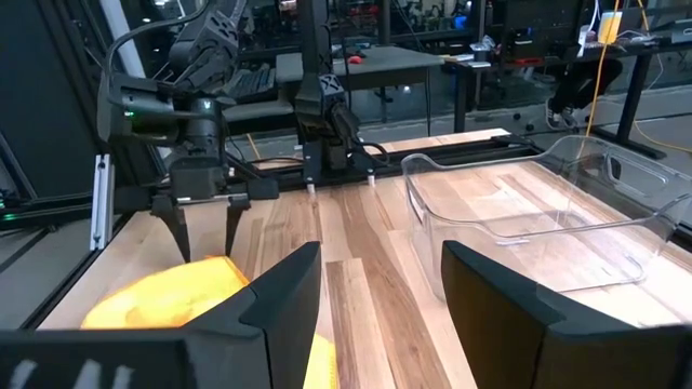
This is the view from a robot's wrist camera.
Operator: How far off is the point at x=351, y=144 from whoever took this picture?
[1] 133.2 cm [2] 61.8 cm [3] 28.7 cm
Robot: 2
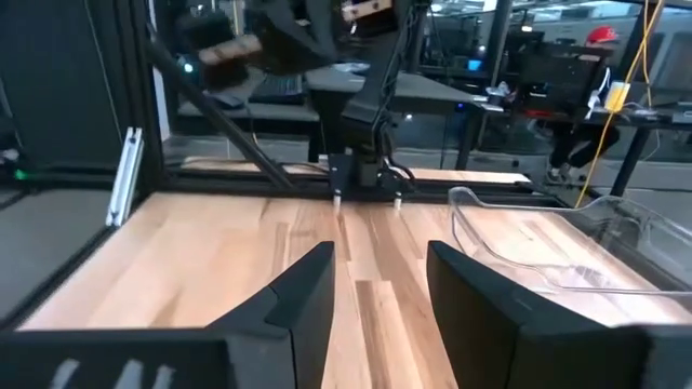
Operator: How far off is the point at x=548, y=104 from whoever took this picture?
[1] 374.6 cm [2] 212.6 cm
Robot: 2
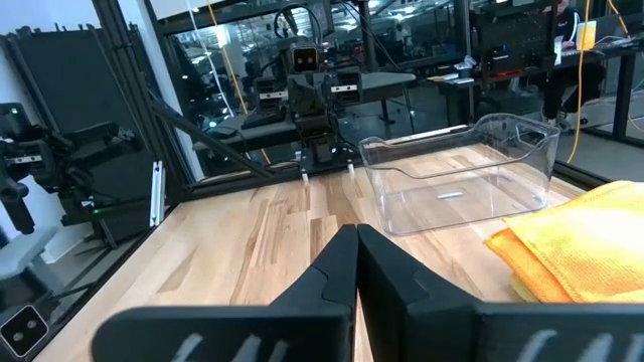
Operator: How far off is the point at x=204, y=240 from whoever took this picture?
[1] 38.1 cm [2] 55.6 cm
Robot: 2
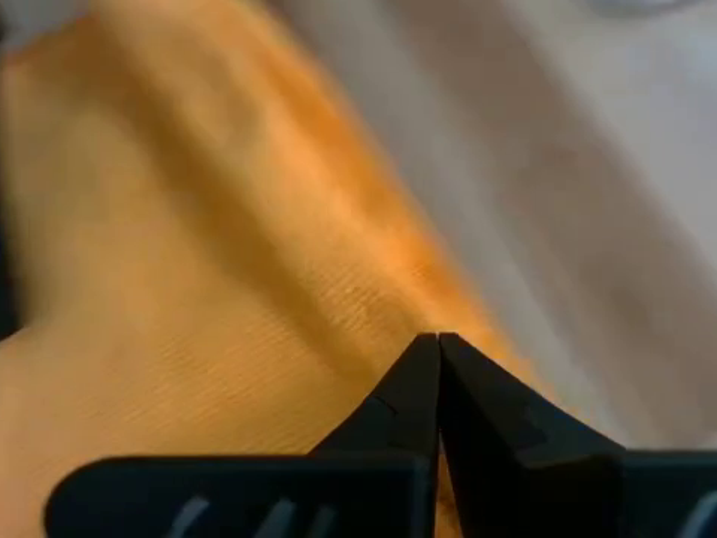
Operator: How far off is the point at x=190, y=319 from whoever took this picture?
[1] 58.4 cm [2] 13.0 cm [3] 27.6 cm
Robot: 2
